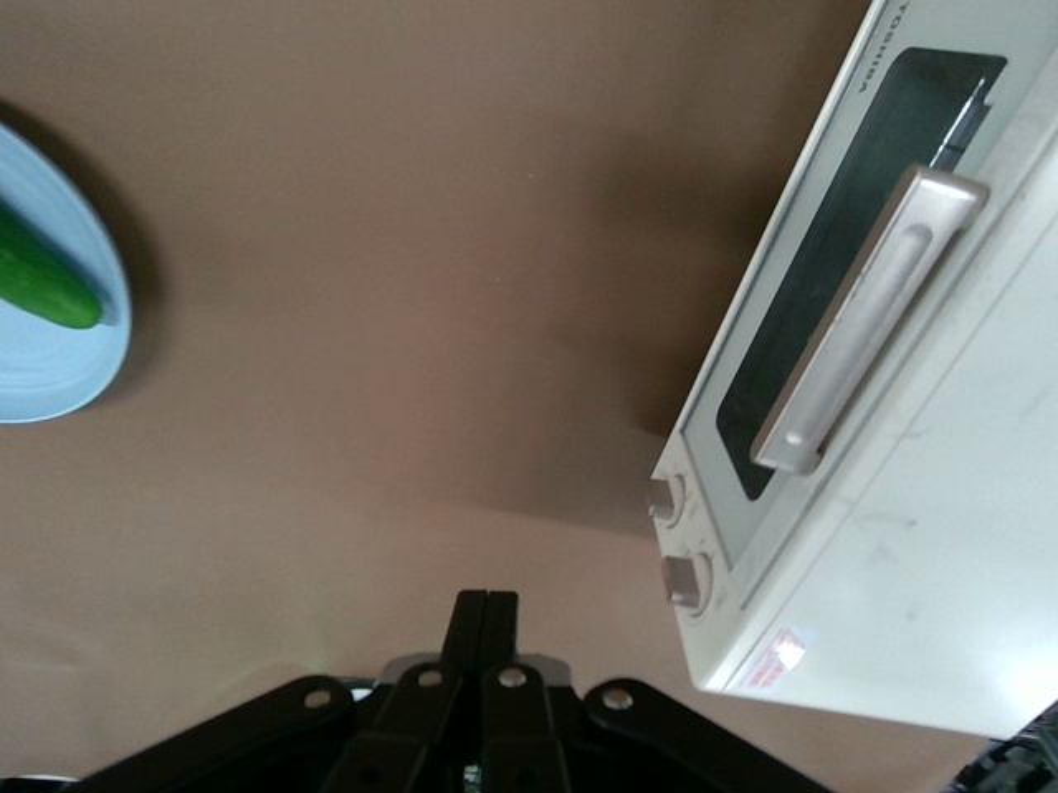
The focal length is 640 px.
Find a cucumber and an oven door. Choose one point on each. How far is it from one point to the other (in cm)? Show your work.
Cucumber: pixel (42, 278), depth ≈ 38.8 cm
Oven door: pixel (791, 314), depth ≈ 34.4 cm
Difference in the image plane ≈ 44.2 cm
Depth difference = 38.8 - 34.4 = 4.4 cm
Straight-line distance = √(difference in the image plane² + depth difference²) = √(44.2² + 4.4²) = 44.4 cm
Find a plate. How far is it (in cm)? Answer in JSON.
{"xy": [52, 356], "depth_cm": 44.3}
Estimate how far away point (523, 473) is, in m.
0.52
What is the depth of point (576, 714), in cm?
10.5
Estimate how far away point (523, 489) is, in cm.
53.2
